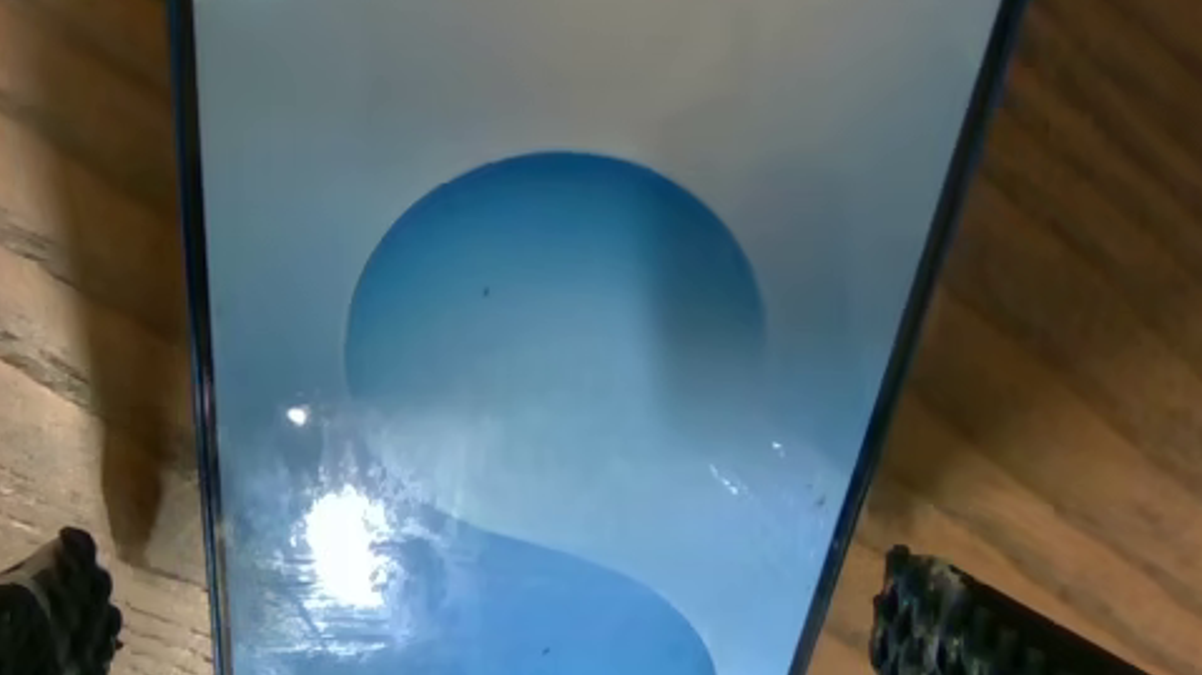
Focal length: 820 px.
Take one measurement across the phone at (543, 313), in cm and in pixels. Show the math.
Actual size ~ 7.3 cm
Opposite edges: (194, 313), (919, 313)
Apparent size = 919 - 194 = 725 px
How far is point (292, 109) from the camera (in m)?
0.07
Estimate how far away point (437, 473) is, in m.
0.09
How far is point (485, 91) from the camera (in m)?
0.07
